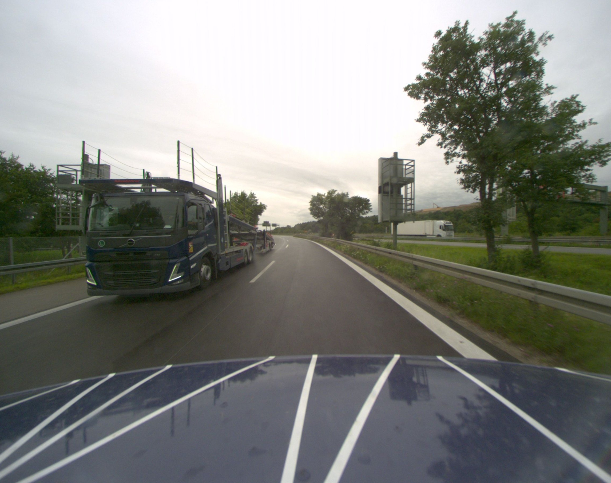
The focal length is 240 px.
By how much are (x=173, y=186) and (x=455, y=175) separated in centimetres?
1021

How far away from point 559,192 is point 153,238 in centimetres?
1678

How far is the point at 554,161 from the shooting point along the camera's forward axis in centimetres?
1112

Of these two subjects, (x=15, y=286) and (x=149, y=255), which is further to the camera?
(x=15, y=286)

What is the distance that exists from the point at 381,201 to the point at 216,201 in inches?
351

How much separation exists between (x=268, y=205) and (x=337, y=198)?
103 ft

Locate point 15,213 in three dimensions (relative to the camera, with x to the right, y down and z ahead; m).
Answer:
(-33.24, -3.25, 29.24)

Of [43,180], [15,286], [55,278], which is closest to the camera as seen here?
[15,286]

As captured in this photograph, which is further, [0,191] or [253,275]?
[0,191]

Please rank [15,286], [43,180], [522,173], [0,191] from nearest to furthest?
1. [15,286]
2. [522,173]
3. [0,191]
4. [43,180]

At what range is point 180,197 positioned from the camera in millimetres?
6785

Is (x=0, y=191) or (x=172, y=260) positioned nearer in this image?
(x=172, y=260)

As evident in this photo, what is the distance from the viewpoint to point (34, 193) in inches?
1269

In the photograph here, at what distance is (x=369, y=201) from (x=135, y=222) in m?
32.5

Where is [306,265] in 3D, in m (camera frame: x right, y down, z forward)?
(0.04, 1.15, 11.82)

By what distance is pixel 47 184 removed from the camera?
111 ft

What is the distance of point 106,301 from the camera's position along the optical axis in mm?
6879

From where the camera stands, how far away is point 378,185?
44.1 ft

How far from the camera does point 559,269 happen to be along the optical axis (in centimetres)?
1247

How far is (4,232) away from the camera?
27.5 m

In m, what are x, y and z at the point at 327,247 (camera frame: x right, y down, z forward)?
(2.16, 0.53, 23.47)

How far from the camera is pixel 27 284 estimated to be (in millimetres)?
9721

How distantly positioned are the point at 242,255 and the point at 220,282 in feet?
8.18
